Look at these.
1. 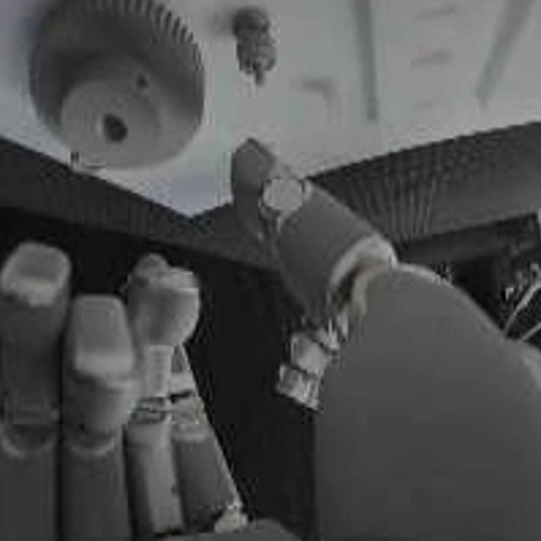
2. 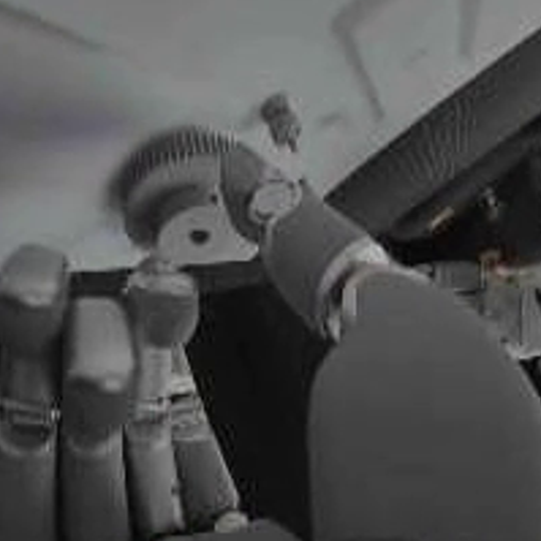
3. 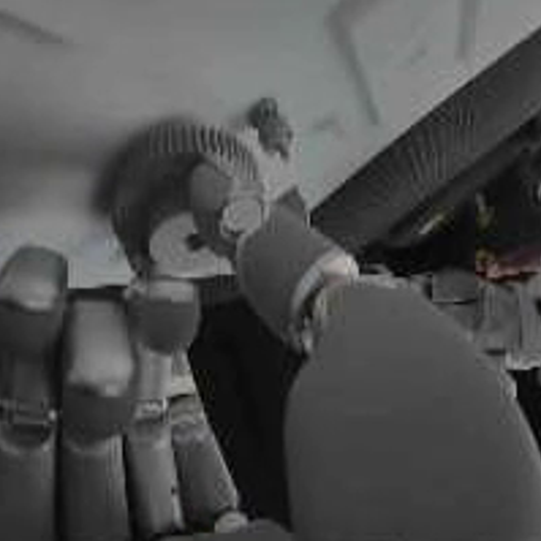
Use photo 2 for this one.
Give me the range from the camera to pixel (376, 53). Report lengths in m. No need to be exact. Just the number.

0.15

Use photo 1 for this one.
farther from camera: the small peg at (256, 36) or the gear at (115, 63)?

small peg

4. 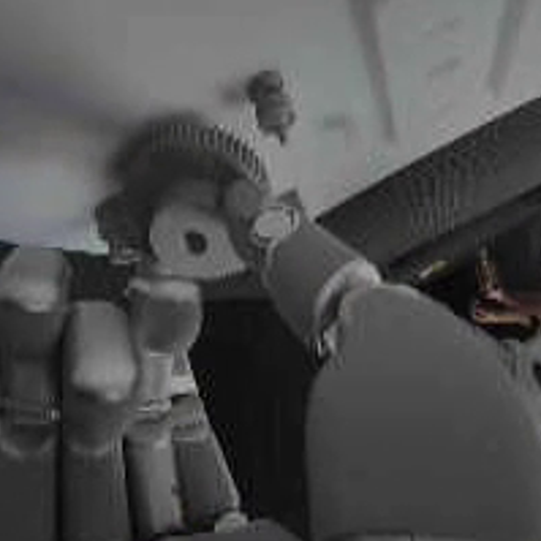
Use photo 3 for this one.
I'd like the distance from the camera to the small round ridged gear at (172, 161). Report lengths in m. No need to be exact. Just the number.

0.12

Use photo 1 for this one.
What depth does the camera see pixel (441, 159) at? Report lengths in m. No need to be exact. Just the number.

0.28

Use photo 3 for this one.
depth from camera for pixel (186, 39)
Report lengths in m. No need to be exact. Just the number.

0.10

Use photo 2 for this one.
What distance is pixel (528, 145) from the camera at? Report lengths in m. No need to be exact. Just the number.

1.23

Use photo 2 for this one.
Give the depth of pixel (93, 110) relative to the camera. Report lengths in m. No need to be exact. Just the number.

0.10

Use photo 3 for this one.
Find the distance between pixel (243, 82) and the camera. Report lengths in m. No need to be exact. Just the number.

0.13

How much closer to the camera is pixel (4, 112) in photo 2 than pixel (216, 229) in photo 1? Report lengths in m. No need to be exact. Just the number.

0.29

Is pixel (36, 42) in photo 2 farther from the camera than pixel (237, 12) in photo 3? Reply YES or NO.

NO

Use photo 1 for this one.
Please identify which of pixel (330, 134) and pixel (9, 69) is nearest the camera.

pixel (9, 69)

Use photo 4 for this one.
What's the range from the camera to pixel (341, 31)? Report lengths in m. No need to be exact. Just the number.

0.12

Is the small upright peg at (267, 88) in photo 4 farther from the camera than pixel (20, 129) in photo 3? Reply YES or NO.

YES

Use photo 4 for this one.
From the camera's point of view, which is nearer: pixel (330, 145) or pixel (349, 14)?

pixel (349, 14)

